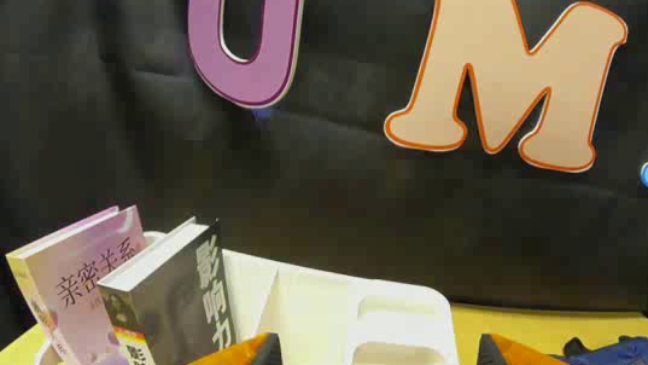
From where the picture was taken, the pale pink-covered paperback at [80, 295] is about 28.5 centimetres away.
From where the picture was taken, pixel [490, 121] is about 49.9 centimetres away.
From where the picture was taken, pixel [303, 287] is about 39.7 centimetres away.
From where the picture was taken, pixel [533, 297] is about 61.0 centimetres away.
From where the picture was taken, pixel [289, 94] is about 54.1 centimetres away.
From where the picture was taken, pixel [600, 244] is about 54.8 centimetres away.
